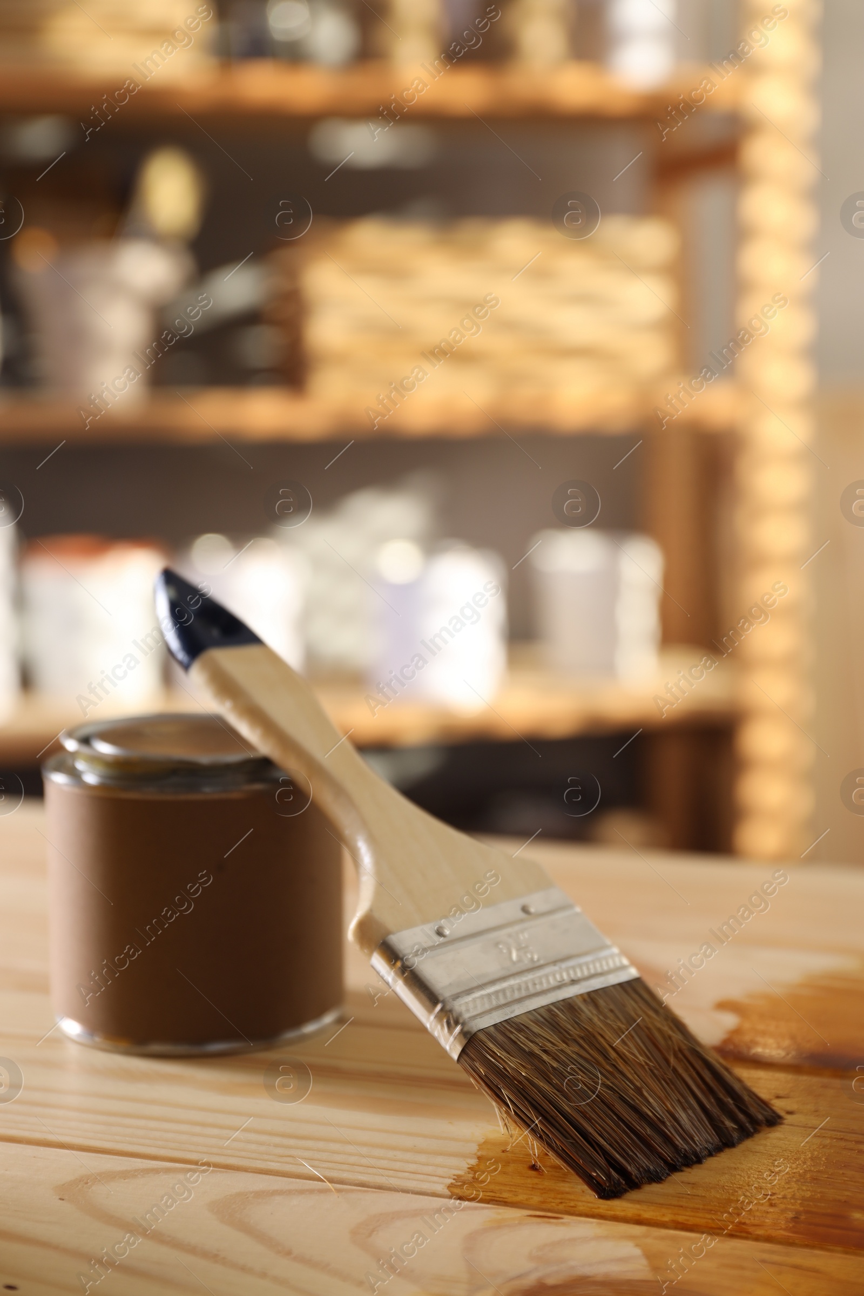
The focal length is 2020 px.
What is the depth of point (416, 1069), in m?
0.55
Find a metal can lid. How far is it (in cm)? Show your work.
Position in the image: (161, 749)
Edge pixels: (62, 744), (270, 762)
Size in pixels = √((270 − 62)² + (762 − 744)²) = 209 px
Real size ≈ 5.8 cm
Depth = focal length × real size ÷ size in pixels = 2020 × 5.8 ÷ 209 = 56.1 cm
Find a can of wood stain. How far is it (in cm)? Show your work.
Position in the image: (188, 892)
Edge pixels: (118, 721), (250, 1047)
Size in pixels = √((250 − 118)² + (1047 − 721)²) = 352 px
Real size ≈ 9.6 cm
Depth = focal length × real size ÷ size in pixels = 2020 × 9.6 ÷ 352 = 55.1 cm
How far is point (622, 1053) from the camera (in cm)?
51.5
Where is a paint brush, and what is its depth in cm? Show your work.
Position in the image: (483, 944)
Edge pixels: (157, 581), (690, 1161)
Size in pixels = √((690 − 157)² + (1161 − 581)²) = 788 px
Real size ≈ 20.3 cm
Depth = focal length × real size ÷ size in pixels = 2020 × 20.3 ÷ 788 = 52.0 cm
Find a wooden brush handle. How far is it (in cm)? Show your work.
Position in the image: (360, 802)
Edge pixels: (205, 652), (474, 906)
Size in pixels = √((474 − 205)² + (906 − 652)²) = 370 px
Real size ≈ 9.9 cm
Depth = focal length × real size ÷ size in pixels = 2020 × 9.9 ÷ 370 = 54.0 cm
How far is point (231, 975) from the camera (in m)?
0.55
